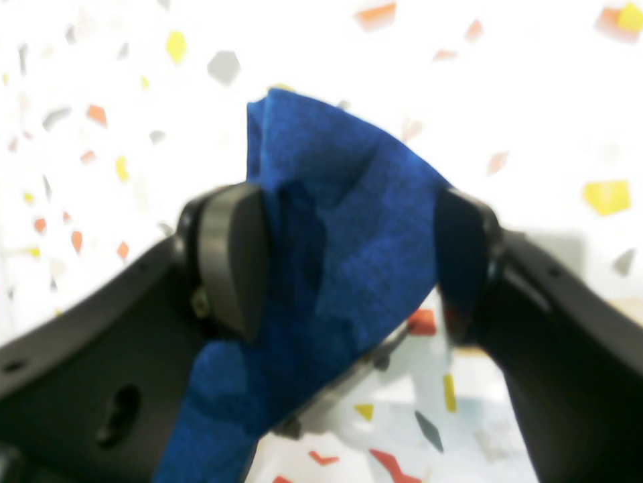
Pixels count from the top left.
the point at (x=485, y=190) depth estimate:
10.4 centimeters
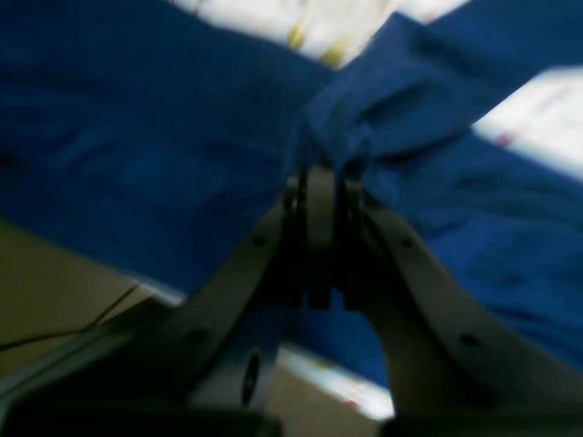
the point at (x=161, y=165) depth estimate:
20.7 centimeters
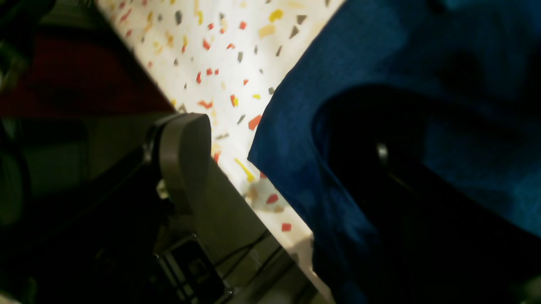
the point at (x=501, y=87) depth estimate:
10.7 centimeters
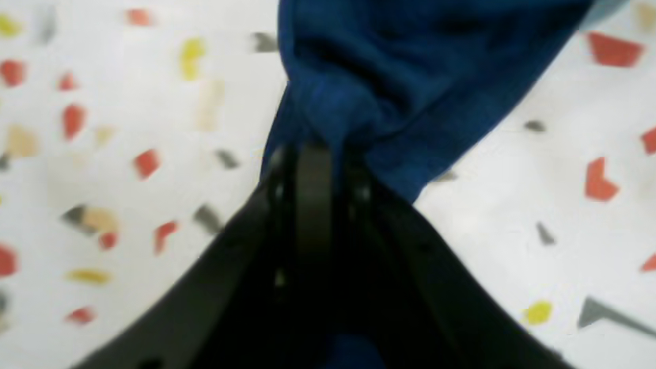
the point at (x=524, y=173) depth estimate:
12.7 centimeters
